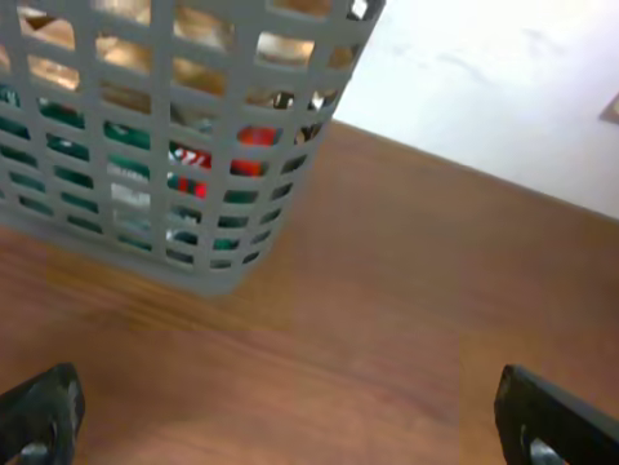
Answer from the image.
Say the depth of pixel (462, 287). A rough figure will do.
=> Approx. 44 centimetres
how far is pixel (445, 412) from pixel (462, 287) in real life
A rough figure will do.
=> Approx. 15 centimetres
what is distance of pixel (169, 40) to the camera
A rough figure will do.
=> Approx. 18 centimetres
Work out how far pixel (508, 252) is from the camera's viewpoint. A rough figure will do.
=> Approx. 51 centimetres
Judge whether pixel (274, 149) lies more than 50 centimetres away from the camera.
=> No
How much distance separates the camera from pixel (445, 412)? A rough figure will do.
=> Approx. 33 centimetres
